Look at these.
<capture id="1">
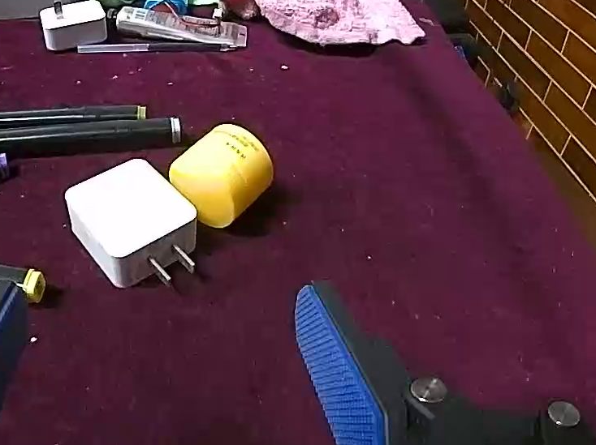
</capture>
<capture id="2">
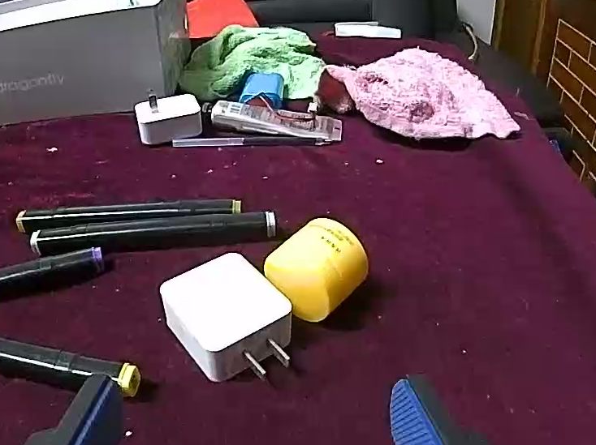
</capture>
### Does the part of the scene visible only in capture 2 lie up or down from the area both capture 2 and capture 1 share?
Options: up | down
up

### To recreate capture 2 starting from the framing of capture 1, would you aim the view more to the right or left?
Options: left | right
left

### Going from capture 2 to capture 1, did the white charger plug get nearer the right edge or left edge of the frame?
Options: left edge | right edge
left edge

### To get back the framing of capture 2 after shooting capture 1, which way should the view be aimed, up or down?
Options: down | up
up

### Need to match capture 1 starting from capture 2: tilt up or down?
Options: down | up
down

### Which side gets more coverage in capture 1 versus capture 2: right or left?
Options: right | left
right

